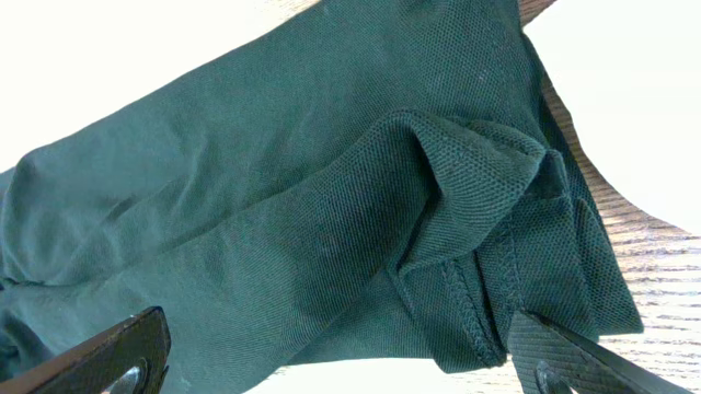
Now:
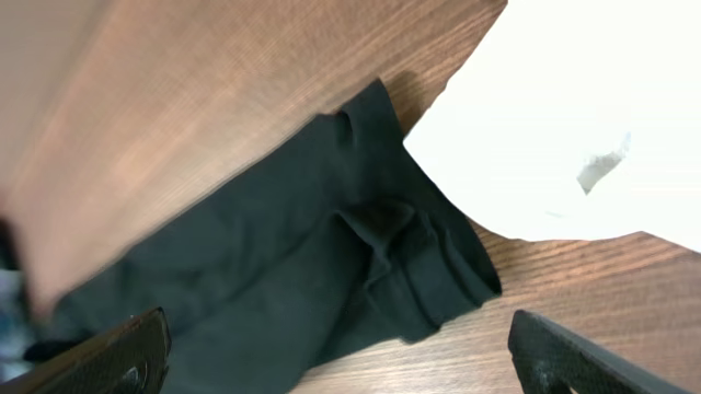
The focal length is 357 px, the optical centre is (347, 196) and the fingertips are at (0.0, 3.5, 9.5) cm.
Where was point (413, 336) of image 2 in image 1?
[456, 362]
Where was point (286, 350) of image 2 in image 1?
[240, 338]
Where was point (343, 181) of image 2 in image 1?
[396, 81]
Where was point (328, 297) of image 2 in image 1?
[333, 271]
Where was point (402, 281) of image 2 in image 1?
[470, 276]
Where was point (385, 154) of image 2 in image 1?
[490, 39]
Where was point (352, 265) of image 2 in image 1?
[387, 231]
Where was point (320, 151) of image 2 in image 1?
[364, 25]
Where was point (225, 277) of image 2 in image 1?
[164, 214]
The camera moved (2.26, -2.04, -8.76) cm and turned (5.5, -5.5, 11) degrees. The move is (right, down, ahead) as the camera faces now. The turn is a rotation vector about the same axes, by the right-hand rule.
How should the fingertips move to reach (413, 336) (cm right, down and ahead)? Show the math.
In image 1: (456, 362)
Lens distortion: small
Without the rotation = (456, 362) rotated by (-5.5, 5.5, -11) degrees = (538, 383)
Disparity in x = 538 - 413 = 125 px
Pixels from centre = 538 - 347 = 191 px
Depth = (focal length · move right - pixels from centre · move ahead) / disparity = (357 · 2.26 - 191 · (-8.76)) / 125 = (806.82 - (-1673.16)) / 125 = 2479.98 / 125 = 19.8 cm
Right of the camera = (x - centre x) · depth / focal length = (413 - 347) · 19.8 / 357 = 3.7 cm
Down from the camera = (y - centre y) · depth / focal length = (336 - 196) · 19.8 / 357 = 7.8 cm
Offset = (right, down, depth) - fingertips = (3.7, 7.8, 19.8) - (0.0, 3.5, 9.5) = (3.7, 4.3, 10.3) cm
Is that point where the fingertips would close? no
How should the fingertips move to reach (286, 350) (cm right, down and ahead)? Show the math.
In image 1: (240, 338)
Lens distortion: small
Without the rotation = (240, 338) rotated by (-5.5, 5.5, -11) degrees = (305, 391)
Disparity in y = 391 - 350 = 41 px
Pixels from centre = 391 - 196 = 195 px
Depth = (focal length · move down - pixels from centre · move ahead) / disparity = (357 · (-2.04) - 195 · (-8.76)) / 41 = (-728.28 - (-1708.2)) / 41 = 979.92 / 41 = 23.9 cm
Right of the camera = (x - centre x) · depth / focal length = (286 - 347) · 23.9 / 357 = -4.1 cm
Down from the camera = (y - centre y) · depth / focal length = (350 - 196) · 23.9 / 357 = 10.3 cm
Offset = (right, down, depth) - fingertips = (-4.1, 10.3, 23.9) - (0.0, 3.5, 9.5) = (-4.1, 6.8, 14.4) cm
Is that point where the fingertips would close? no
